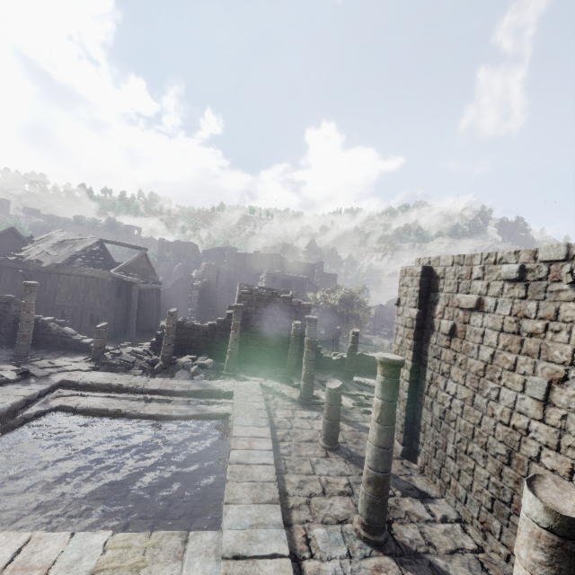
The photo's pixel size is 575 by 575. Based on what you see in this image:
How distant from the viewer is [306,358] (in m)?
13.1

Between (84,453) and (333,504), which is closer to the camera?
(333,504)

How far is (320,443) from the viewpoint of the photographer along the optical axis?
977 centimetres

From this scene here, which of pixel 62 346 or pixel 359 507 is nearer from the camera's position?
pixel 359 507

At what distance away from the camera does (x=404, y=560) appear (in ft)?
19.3

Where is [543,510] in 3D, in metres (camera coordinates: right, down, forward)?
(2.64, 2.31, 2.97)

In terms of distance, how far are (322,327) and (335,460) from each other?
75.9ft

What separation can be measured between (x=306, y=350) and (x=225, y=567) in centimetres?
871

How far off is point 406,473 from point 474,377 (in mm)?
3838

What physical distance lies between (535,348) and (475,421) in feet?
8.18

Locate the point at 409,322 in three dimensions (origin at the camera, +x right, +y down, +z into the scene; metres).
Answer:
(4.23, 1.23, 9.99)

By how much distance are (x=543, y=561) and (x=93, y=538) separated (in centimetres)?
656

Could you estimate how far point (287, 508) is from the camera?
22.3ft

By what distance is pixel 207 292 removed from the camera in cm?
3403

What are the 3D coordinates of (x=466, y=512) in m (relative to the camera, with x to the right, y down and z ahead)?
(4.55, 5.72, 7.30)

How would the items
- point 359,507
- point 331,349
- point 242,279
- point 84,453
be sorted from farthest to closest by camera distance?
point 242,279
point 331,349
point 84,453
point 359,507

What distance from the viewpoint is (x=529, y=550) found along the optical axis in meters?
3.03

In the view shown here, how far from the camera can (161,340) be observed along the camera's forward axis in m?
17.8

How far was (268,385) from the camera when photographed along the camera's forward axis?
14930 millimetres

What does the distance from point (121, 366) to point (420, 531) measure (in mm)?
14076

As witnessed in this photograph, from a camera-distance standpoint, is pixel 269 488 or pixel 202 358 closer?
pixel 269 488

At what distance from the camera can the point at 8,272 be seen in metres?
24.4

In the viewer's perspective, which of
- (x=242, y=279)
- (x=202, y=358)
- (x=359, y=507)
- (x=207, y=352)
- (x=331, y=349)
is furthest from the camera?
(x=242, y=279)
